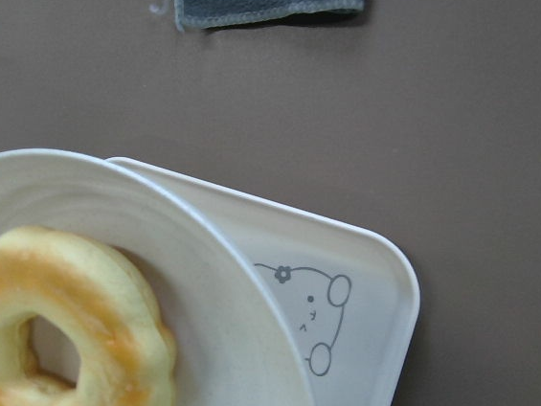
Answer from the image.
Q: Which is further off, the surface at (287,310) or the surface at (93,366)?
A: The surface at (287,310)
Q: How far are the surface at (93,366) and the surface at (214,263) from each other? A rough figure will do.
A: 59 millimetres
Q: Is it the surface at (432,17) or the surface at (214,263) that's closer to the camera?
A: The surface at (214,263)
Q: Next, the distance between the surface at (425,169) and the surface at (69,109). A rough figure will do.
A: 239 millimetres
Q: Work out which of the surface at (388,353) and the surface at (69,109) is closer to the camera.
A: The surface at (388,353)
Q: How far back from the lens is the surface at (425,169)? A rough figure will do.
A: 226 millimetres
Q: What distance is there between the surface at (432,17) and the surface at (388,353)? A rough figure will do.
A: 174 millimetres
